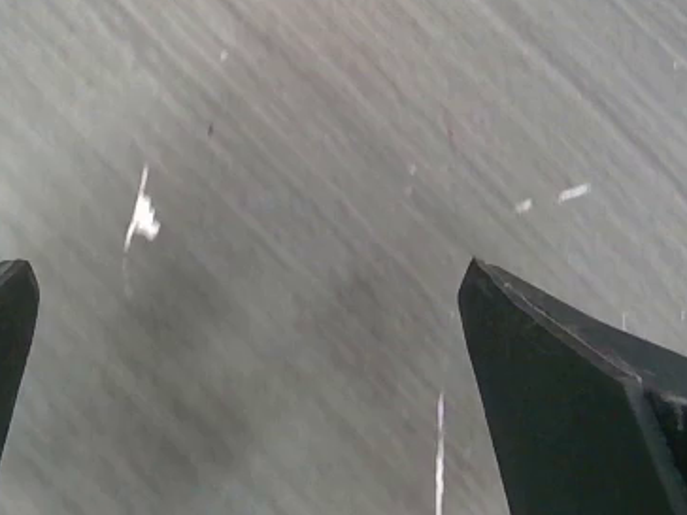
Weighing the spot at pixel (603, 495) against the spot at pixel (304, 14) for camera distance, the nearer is the spot at pixel (603, 495).
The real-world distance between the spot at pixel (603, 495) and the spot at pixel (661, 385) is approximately 1.7 centimetres.
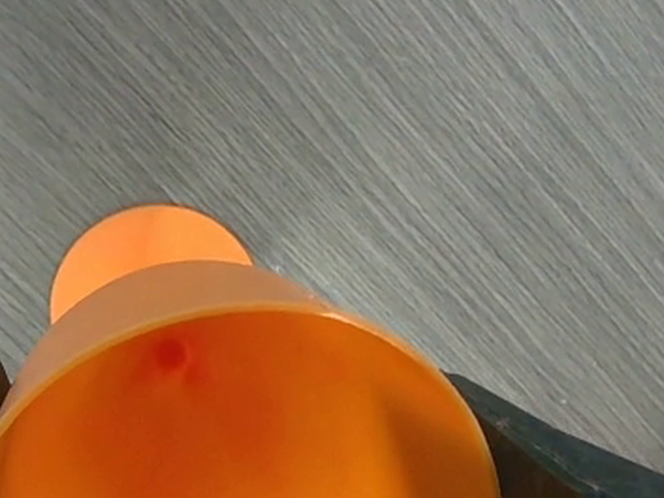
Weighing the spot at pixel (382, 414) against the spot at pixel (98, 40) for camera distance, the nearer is the spot at pixel (382, 414).
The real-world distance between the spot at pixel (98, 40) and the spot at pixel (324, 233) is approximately 10.2 centimetres.
